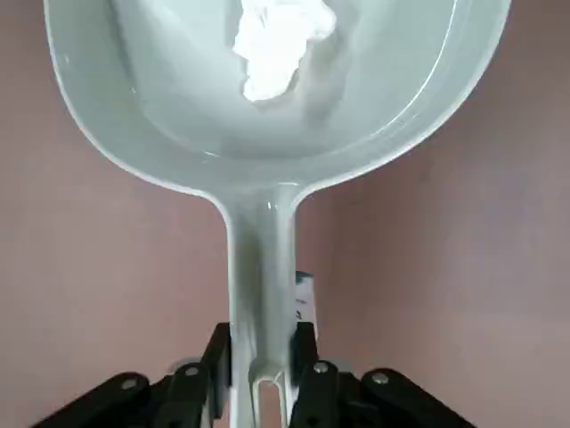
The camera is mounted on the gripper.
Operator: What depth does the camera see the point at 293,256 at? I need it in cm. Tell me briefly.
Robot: Roughly 15.1 cm.
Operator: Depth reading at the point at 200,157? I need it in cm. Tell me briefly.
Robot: It's 19.8 cm away.
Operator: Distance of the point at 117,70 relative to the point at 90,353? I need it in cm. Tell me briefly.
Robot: About 39.7 cm apart.
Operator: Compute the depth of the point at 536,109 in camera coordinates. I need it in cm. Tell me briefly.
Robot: About 30.9 cm from the camera.
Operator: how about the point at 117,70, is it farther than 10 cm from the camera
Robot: Yes.
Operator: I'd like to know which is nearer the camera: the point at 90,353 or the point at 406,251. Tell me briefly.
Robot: The point at 406,251 sits closer.
